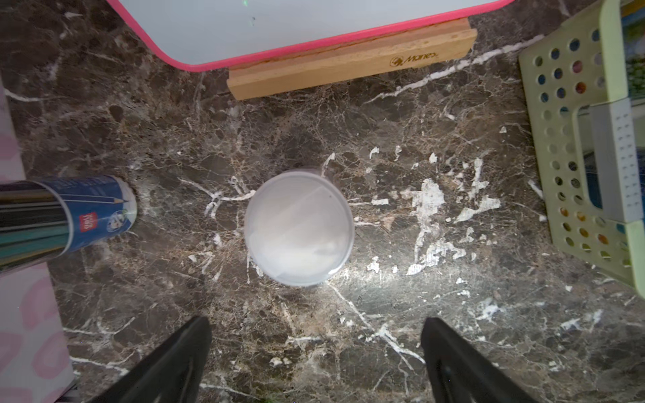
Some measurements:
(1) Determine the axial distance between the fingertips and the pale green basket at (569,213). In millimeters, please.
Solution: 121 mm
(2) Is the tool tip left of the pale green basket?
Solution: yes
